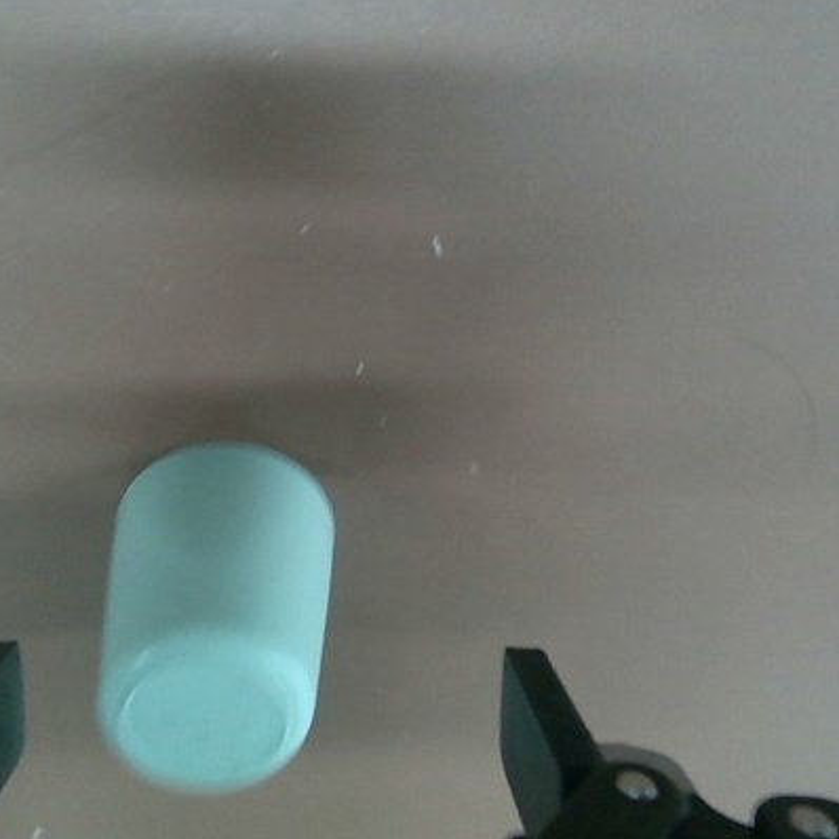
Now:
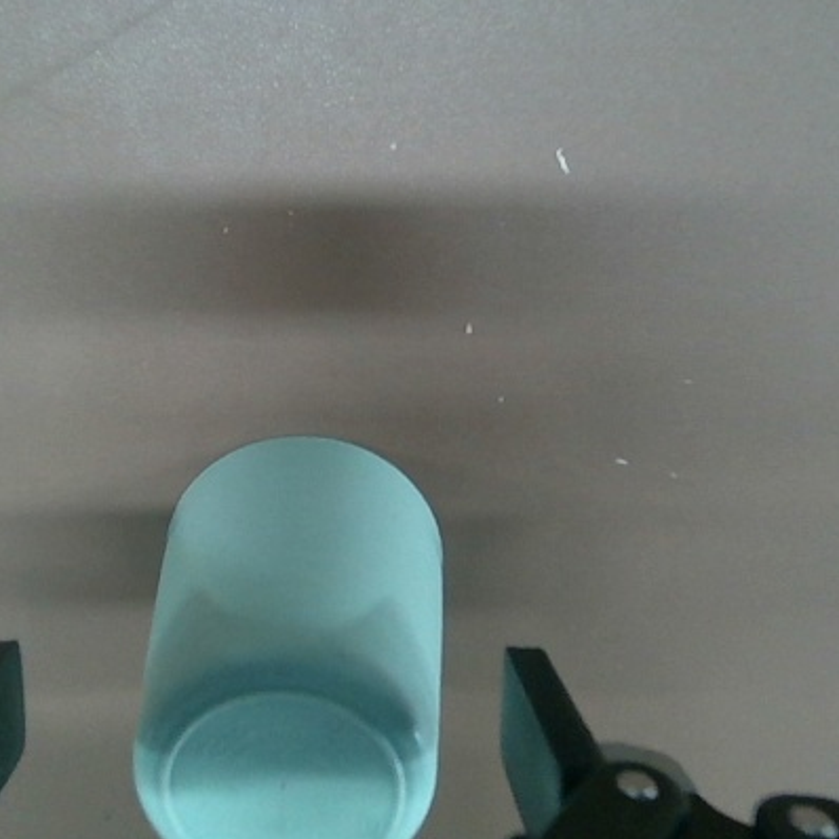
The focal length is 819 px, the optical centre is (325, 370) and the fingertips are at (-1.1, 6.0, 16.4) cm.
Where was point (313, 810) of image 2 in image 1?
[228, 733]
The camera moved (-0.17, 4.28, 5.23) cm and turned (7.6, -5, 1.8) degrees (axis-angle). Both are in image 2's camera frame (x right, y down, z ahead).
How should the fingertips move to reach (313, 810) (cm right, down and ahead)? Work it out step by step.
Same point in image 1: (228, 733)
Lens distortion: small
Corrected for the turn = (228, 733) rotated by (-7.6, 5, -1.8) degrees = (310, 871)
Shift in y = 871 - 810 = 61 px
Pixels from centre = 871 - 370 = 501 px
Depth = (focal length · move down - pixels from centre · move ahead) / shift = (819 · 4.28 - 501 · 5.23) / 61 = (3505.32 - 2620.23) / 61 = 885.09 / 61 = 14.5 cm
Right of the camera = (x - centre x) · depth / focal length = (313 - 325) · 14.5 / 819 = -0.2 cm
Down from the camera = (y - centre y) · depth / focal length = (810 - 370) · 14.5 / 819 = 7.8 cm
From the fingertips = (right, down, depth) - fingertips = (-0.2, 7.8, 14.5) - (-1.1, 6.0, 16.4) = (0.9, 1.8, -1.9) cm
If I closed now, would that point be between the fingertips? maybe
